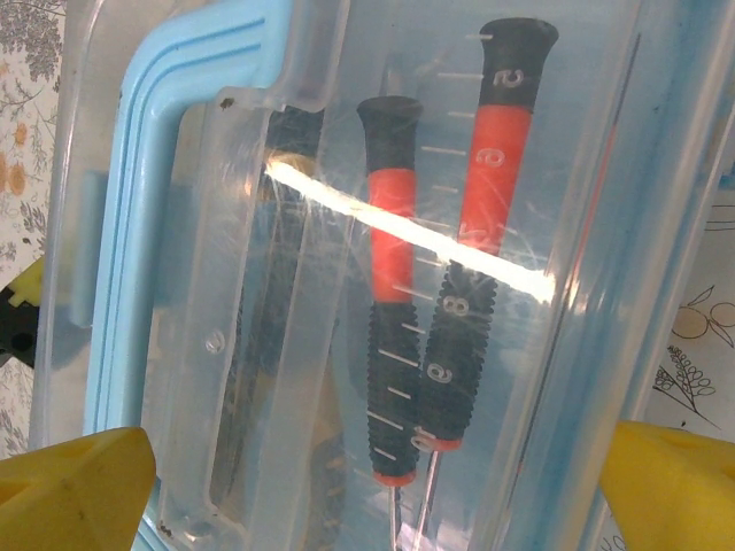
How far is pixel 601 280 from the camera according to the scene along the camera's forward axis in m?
0.101

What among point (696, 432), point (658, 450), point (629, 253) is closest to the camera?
point (658, 450)

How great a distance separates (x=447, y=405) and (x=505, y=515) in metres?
0.030

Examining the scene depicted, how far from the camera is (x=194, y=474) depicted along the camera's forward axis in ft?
0.489

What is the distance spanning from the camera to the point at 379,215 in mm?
126

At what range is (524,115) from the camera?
0.110m

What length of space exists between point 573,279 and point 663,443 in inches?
1.52

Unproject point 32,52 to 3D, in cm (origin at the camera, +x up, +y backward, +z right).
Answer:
(18.6, -37.1, -28.3)

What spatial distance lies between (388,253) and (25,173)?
16.12 inches

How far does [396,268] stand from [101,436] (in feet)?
0.253

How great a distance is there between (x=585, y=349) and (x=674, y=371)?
80 mm

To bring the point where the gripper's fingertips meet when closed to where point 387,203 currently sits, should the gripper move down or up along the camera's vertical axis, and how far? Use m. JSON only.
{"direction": "up", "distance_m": 0.056}

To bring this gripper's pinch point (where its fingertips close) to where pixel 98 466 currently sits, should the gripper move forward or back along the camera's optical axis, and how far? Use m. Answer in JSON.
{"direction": "back", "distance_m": 0.017}

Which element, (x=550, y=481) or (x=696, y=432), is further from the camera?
(x=696, y=432)

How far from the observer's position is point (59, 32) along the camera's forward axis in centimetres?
34.9

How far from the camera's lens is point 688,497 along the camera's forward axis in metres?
0.069

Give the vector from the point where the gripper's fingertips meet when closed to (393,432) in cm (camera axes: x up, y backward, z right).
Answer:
(-0.8, -3.2, 0.5)

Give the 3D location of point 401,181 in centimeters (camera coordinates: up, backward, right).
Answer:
(2.6, -12.5, 0.8)

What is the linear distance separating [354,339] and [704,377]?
121mm

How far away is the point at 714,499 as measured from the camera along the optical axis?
64 mm

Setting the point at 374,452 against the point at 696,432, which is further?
the point at 696,432

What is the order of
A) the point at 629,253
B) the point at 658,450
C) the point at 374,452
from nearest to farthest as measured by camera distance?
the point at 658,450 < the point at 629,253 < the point at 374,452

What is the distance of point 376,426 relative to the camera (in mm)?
128

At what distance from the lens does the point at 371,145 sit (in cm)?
12.8

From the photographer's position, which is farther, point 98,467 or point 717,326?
point 717,326

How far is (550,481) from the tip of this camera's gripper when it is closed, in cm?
4.5

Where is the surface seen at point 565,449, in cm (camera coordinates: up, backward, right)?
(-4.0, -10.2, 4.5)
